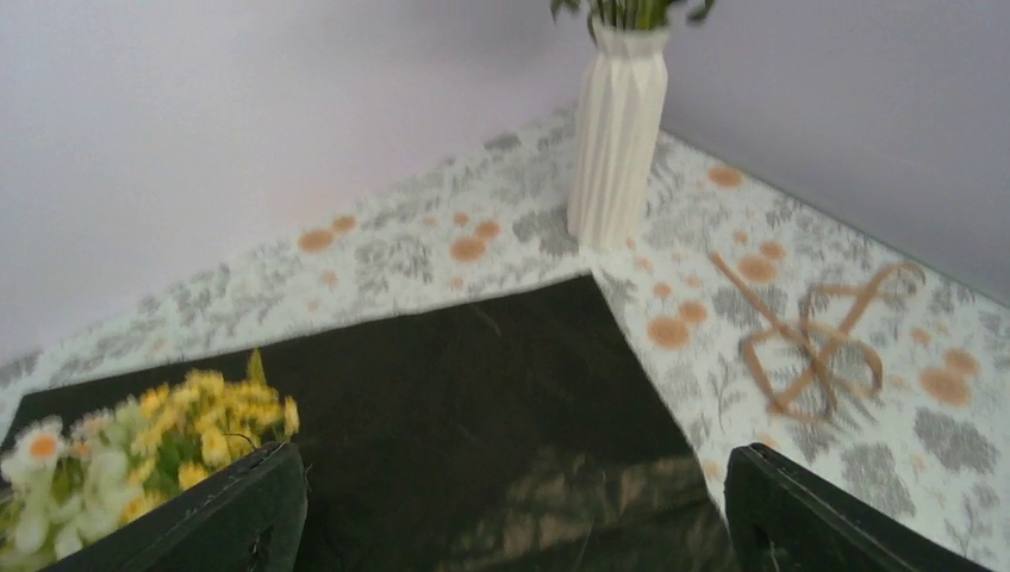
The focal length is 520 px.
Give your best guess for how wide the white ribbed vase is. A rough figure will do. around 8 centimetres
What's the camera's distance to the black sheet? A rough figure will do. around 42 centimetres
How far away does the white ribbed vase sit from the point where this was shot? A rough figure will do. around 46 centimetres
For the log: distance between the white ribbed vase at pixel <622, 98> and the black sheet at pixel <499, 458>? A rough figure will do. around 33 centimetres
